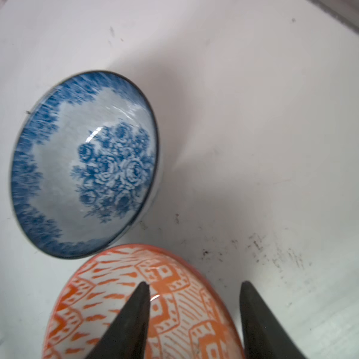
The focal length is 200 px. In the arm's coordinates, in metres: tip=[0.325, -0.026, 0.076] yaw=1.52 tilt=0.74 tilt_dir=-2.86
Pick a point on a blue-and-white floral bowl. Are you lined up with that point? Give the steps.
Blue-and-white floral bowl: pixel (85, 162)
Where the gripper would land, going straight down: (196, 288)
Offset right in the picture ≈ -0.111 m
Offset up in the picture ≈ 0.080 m
Picture right, in the arm's axes = (cos(yaw), sin(yaw)) = (cos(1.52), sin(1.52)) = (0.051, 0.999)
Picture up, in the arm's axes = (-sin(yaw), cos(yaw)) = (-0.999, 0.051)
Move = offset right · picture right + offset up · picture up = -0.111 · (0.051, 0.999) + 0.080 · (-0.999, 0.051) = (-0.086, -0.107) m
Goal = tip + move = (0.325, -0.026) + (-0.086, -0.107) = (0.239, -0.133) m
Length of the move = √((-0.086)² + (-0.107)²) = 0.137 m
Lined up (within 0.02 m)? 0.137 ≥ 0.02, so no
